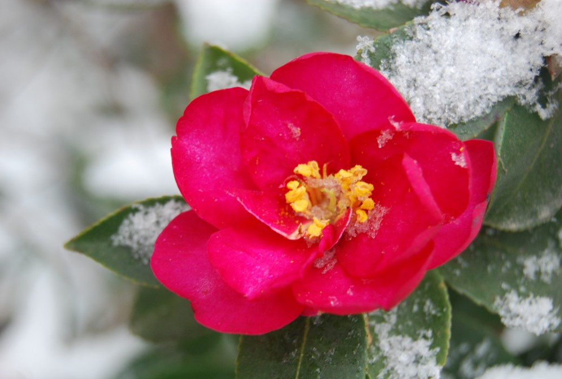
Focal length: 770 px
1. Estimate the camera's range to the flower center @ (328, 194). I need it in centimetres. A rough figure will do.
16 cm
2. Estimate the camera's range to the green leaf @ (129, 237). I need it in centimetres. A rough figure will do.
17 cm
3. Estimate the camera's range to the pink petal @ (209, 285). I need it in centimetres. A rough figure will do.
15 cm
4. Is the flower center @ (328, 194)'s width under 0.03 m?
Yep
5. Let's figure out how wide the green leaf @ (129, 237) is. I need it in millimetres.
19 mm
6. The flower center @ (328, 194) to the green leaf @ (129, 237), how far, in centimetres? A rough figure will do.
5 cm
